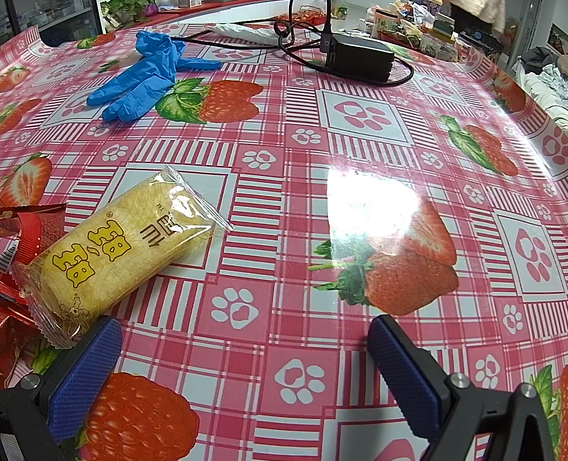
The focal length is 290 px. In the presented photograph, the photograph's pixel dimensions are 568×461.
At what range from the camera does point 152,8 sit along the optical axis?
1362mm

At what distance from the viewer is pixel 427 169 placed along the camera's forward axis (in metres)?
0.187

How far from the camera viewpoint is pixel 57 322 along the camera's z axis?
82 millimetres

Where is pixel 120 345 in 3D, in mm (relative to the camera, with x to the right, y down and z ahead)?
(-63, 46, 96)

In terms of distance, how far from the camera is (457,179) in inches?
7.38

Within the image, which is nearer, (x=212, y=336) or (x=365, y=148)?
(x=212, y=336)

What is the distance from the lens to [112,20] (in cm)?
118.7

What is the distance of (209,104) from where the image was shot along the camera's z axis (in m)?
0.208

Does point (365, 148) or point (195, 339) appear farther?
point (365, 148)

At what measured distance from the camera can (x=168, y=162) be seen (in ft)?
0.537

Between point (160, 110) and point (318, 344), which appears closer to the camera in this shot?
point (318, 344)

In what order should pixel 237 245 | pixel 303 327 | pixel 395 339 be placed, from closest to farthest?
1. pixel 395 339
2. pixel 303 327
3. pixel 237 245

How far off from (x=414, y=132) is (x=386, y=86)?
89 millimetres

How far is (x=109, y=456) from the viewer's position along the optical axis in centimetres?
7.0

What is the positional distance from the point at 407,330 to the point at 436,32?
1100 millimetres

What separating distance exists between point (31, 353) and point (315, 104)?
249 millimetres

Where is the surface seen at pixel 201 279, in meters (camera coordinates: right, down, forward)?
(-0.036, 0.021, 0.122)

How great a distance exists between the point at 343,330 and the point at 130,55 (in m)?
0.381

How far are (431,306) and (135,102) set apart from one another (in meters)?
0.234

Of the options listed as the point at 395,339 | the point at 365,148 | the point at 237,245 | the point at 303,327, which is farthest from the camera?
the point at 365,148

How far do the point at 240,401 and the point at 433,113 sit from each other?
0.941 ft

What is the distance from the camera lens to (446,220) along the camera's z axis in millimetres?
160

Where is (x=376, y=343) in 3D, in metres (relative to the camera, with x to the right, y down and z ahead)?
(0.037, 0.043, 0.104)
